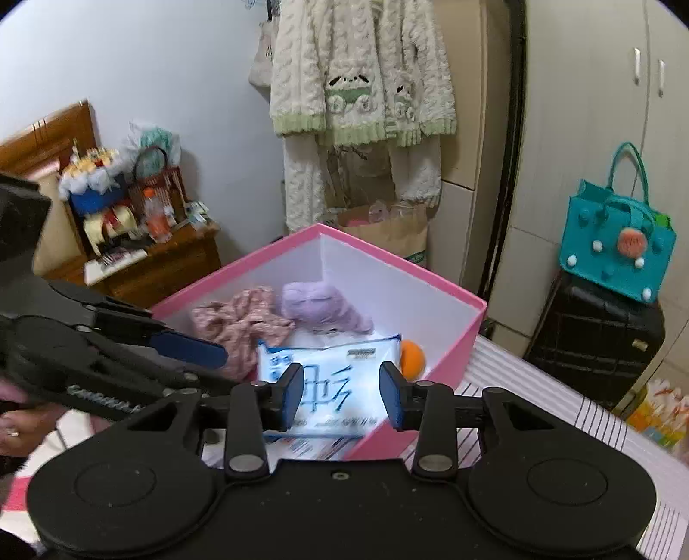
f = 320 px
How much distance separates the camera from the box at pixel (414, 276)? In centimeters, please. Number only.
27.3
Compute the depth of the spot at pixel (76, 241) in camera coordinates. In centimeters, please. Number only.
79.0
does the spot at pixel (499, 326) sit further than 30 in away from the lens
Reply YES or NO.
YES.
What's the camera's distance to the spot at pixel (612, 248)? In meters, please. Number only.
0.519
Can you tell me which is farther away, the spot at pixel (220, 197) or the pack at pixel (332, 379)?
spot at pixel (220, 197)
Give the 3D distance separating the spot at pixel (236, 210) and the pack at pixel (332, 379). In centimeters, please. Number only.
125.4
